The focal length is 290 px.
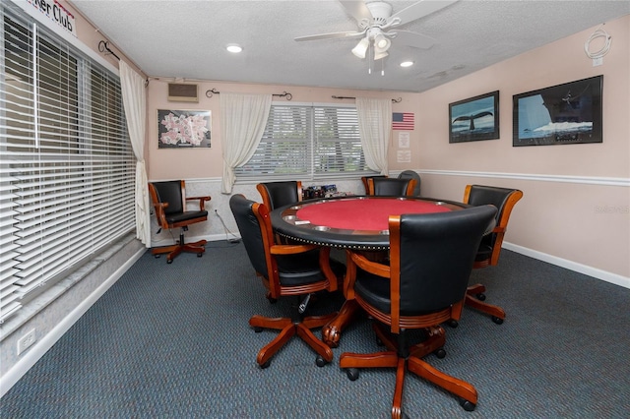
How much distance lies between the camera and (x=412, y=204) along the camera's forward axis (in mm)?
2621

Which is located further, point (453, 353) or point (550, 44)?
point (550, 44)

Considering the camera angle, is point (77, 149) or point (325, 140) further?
point (325, 140)

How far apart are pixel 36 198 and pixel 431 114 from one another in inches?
204

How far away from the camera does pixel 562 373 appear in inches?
63.2

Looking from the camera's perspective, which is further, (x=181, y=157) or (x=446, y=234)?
(x=181, y=157)

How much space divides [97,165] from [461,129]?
182 inches

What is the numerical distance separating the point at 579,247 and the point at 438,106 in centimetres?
290

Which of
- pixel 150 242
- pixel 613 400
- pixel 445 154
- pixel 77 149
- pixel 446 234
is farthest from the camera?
pixel 445 154

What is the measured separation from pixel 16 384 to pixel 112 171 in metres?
2.04

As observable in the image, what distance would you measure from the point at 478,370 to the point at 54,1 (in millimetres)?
3695

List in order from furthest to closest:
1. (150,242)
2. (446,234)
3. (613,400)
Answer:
1. (150,242)
2. (613,400)
3. (446,234)

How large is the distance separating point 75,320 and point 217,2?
8.72 feet

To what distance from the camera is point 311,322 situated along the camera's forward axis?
199cm

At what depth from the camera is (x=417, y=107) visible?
17.4 ft

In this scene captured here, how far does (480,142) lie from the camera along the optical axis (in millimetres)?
4086

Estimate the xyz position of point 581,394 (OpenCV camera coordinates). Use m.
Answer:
(1.34, 0.93, 1.46)

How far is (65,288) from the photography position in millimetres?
2062

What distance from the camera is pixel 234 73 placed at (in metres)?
3.96

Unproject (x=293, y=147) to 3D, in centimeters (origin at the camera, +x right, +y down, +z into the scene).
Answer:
(-35, -102, 475)

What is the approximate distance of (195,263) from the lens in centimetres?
352

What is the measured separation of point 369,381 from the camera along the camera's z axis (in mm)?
1576

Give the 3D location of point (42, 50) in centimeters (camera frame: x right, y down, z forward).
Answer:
(-186, -109, 198)
